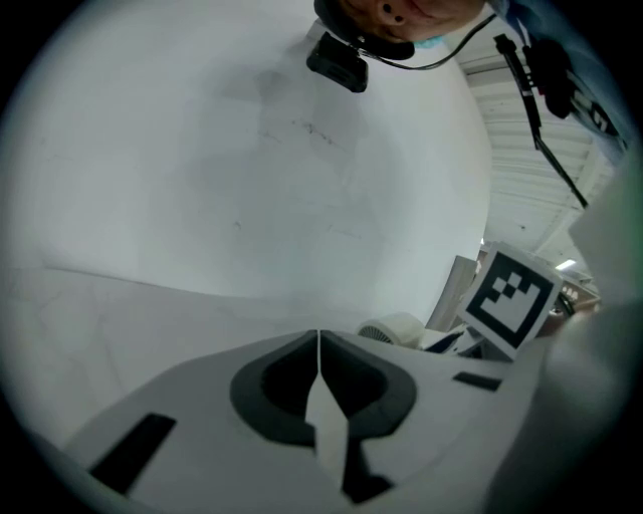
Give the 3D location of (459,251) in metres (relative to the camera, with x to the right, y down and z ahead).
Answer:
(0.780, -0.031, 0.683)

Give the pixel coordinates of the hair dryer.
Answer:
(396, 328)

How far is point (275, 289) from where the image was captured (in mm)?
256

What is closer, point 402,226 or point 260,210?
point 260,210

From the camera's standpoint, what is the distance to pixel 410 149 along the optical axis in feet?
1.005

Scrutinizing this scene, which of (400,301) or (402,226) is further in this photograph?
(400,301)

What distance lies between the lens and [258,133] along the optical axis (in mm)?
172

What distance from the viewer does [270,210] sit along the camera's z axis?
21.6 centimetres

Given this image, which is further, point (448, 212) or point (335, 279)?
point (448, 212)

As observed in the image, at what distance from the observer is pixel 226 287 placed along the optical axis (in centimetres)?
21.7

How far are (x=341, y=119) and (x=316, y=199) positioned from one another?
157 millimetres

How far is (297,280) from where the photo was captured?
0.272 metres

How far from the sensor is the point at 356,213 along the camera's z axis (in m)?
0.288

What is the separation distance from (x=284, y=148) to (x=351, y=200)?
0.147 m

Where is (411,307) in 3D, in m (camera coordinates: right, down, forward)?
(0.352, 0.200, 0.529)

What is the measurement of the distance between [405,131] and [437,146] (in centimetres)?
19.6

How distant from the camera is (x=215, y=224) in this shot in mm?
186

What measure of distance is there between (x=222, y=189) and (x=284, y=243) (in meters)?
0.123
